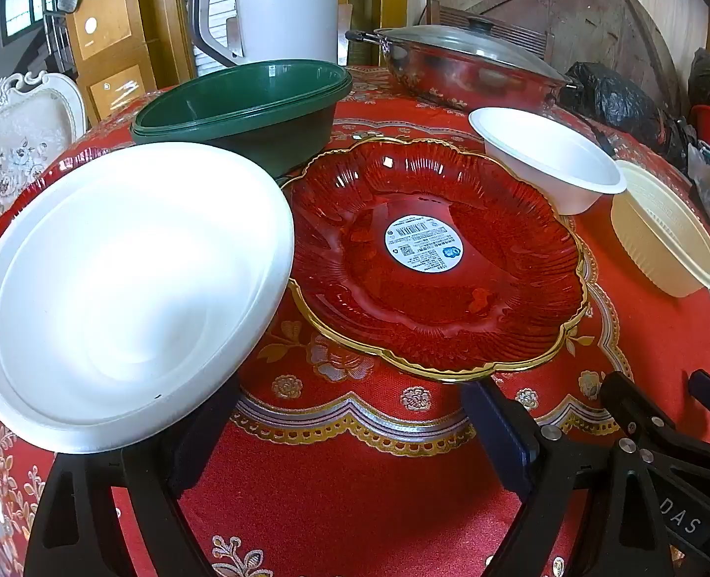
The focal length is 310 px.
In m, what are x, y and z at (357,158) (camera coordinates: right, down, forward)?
(0.002, -0.078, 0.173)

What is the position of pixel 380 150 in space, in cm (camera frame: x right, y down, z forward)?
(1.6, -8.6, 17.6)

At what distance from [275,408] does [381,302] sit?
6.6 centimetres

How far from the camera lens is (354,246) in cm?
15.9

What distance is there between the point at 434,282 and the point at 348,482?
99 millimetres

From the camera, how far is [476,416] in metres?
0.091

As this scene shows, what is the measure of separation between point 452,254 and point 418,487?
4.56 inches

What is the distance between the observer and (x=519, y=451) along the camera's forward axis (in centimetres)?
6.3

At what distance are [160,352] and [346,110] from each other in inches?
11.42

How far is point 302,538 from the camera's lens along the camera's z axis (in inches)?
3.21

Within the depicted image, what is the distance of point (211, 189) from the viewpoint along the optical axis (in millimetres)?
105

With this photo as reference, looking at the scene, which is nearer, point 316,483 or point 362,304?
point 316,483

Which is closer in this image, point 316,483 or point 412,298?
point 316,483

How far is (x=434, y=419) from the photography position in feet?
0.364

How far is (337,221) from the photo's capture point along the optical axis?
0.539 ft

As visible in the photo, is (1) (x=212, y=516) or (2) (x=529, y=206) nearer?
(1) (x=212, y=516)

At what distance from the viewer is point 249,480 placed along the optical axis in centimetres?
9.4
